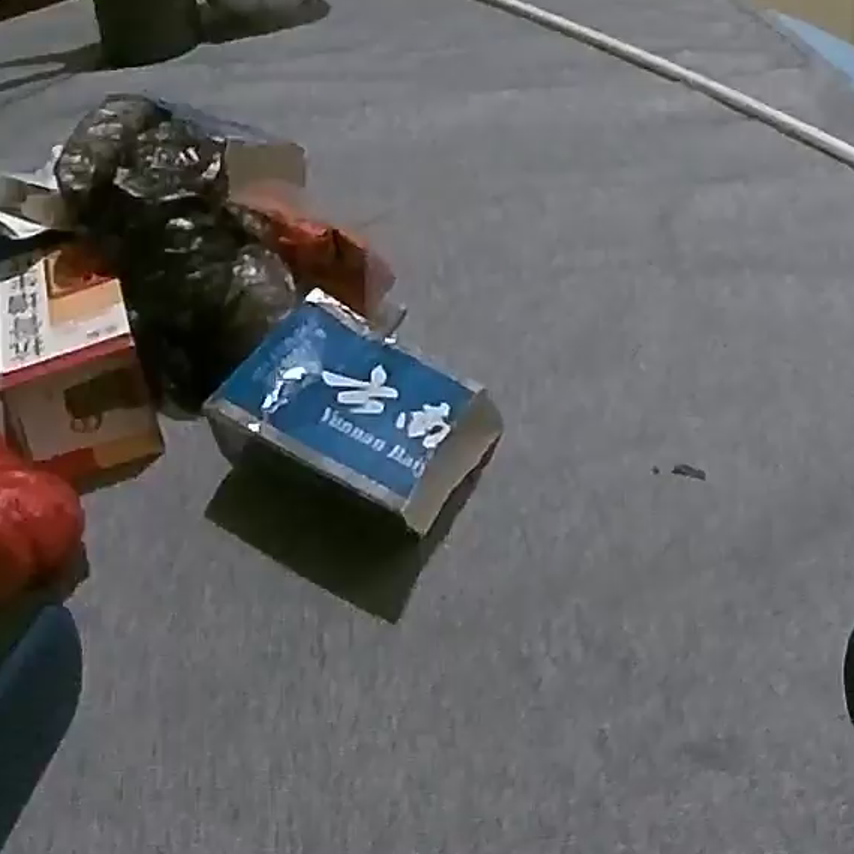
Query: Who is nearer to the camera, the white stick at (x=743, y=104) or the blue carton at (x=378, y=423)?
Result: The blue carton.
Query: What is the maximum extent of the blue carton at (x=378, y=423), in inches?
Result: Roughly 2.9 in.
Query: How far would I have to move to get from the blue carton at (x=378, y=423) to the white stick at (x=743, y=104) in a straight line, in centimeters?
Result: Roughly 34.7 cm.
